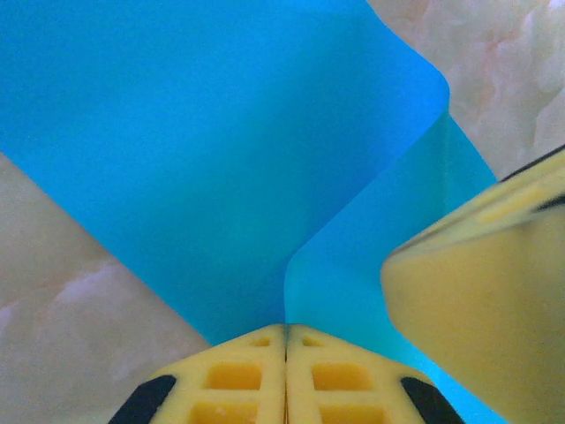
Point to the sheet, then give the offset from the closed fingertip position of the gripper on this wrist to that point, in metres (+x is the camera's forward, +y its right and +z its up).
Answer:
(203,151), offset (-0.007, -0.021, 0.045)

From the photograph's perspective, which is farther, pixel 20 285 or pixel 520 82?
pixel 520 82

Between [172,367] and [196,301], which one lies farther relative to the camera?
[196,301]

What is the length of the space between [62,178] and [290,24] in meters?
0.070

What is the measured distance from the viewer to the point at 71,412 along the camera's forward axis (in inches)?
3.19

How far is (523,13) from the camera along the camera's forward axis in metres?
0.118

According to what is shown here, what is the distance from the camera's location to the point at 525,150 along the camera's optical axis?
0.119 meters

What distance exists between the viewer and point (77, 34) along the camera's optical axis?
0.080 meters

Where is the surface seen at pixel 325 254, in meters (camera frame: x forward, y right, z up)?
(0.097, 0.012, -0.012)

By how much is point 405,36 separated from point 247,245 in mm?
79

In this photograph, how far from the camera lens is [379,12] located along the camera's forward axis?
10.2cm

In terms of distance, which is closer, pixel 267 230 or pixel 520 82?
pixel 267 230

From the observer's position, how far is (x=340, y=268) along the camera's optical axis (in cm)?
9.8

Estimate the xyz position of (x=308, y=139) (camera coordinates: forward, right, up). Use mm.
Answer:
(96, 7, 20)

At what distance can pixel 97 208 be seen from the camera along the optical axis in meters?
0.082

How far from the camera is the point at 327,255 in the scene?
0.319ft

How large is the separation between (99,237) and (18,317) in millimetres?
24

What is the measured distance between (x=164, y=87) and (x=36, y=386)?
7.7cm
